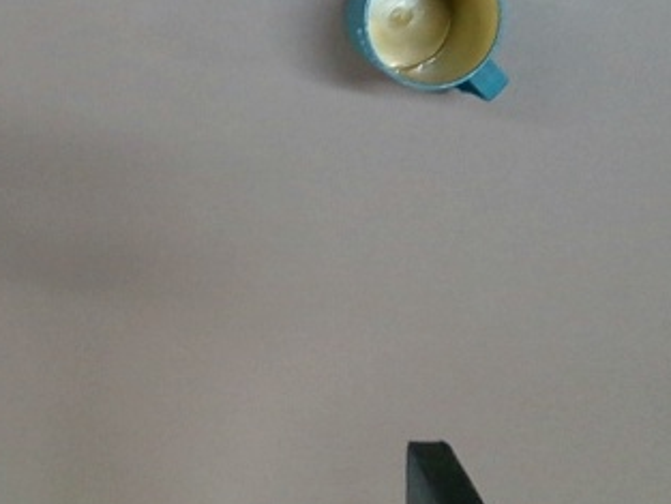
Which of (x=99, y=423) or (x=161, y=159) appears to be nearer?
(x=161, y=159)

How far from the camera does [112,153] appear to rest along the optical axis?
56.8 cm

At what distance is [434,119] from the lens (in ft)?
1.94

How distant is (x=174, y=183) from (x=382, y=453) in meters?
0.26

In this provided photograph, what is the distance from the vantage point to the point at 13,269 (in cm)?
58.2

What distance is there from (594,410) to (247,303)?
0.27m

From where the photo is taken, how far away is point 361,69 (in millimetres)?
574

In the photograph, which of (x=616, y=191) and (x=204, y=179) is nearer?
(x=204, y=179)

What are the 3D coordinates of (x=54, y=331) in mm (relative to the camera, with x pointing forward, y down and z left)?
(598, 59, 206)

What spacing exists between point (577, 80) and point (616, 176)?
76mm

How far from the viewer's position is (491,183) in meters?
0.61

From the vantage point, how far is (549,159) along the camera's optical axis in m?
0.61

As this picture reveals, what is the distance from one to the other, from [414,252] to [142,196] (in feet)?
0.66

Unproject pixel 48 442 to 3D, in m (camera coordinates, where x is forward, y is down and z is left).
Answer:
(0.622, 0.145, 0.217)

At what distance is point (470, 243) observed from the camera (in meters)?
0.62

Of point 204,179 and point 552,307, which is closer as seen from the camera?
point 204,179

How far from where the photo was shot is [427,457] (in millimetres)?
149

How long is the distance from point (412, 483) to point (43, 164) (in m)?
0.48

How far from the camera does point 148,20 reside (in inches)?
21.49

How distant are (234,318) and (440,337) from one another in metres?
0.15

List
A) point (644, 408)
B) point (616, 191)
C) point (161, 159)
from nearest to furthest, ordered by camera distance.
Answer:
1. point (161, 159)
2. point (616, 191)
3. point (644, 408)

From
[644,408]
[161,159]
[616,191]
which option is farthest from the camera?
[644,408]

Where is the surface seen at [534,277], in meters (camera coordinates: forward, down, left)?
(0.633, 0.017, -0.142)
